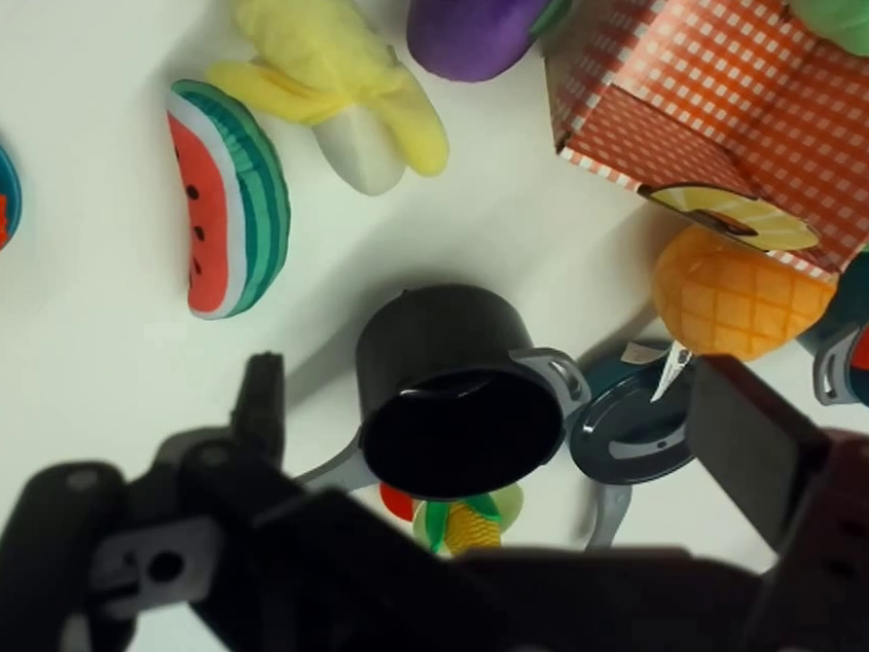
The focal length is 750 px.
Find the depth of the box. Give it in centimeters. Roughly is fine. Digits only.
43

Estimate the physical length of the watermelon plush from the picture. Give it in centimeters. Roughly is fine. Digits only.
12

With the gripper opened to 4 cm, will the watermelon plush fit between the fingers? Answer yes or no.
no

